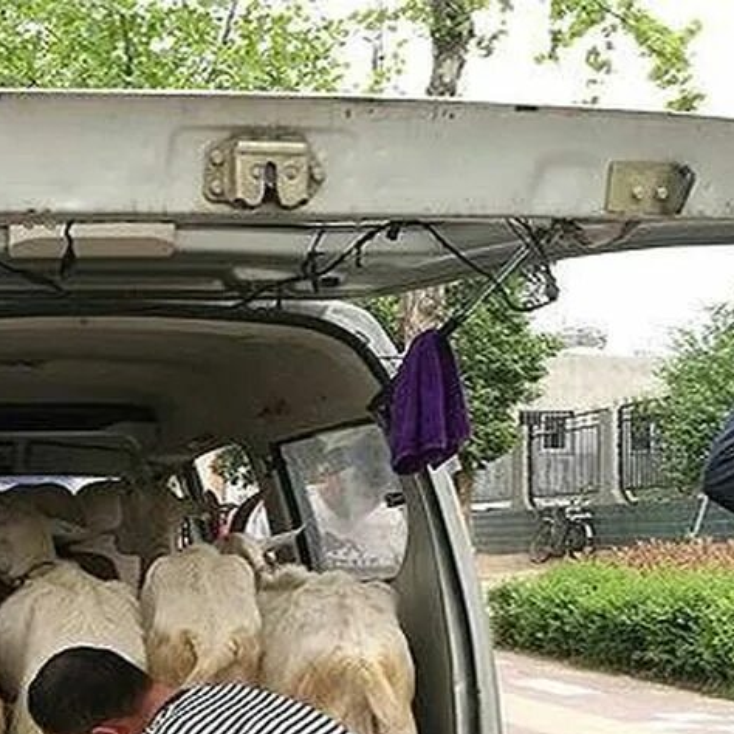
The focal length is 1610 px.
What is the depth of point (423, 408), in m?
3.746
